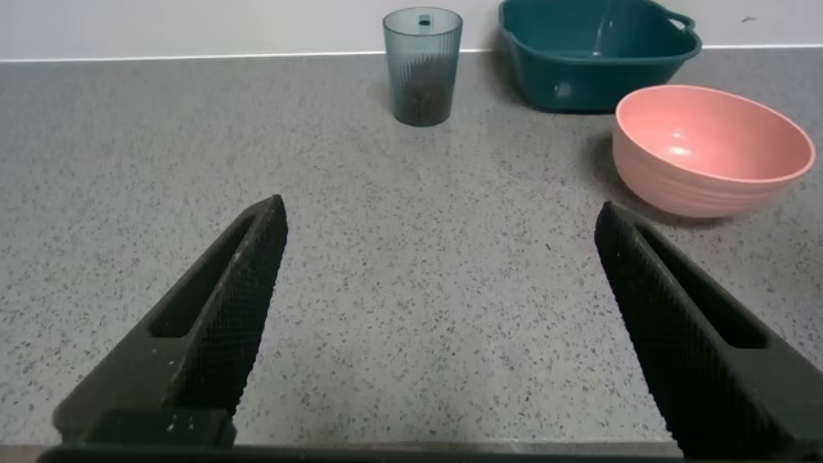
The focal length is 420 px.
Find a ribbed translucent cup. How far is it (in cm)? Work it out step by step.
Position in the image: (418, 97)
Endpoints: (388, 66), (455, 66)
Apparent size = 455 - 388 = 67 px
True size: about 7.2 cm
Depth = focal length * true size / apparent size = 420 * 7.2 / 67 = 45.1 cm
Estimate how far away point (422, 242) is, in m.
0.361
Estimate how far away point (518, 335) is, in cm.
29.7
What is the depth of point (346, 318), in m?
0.309
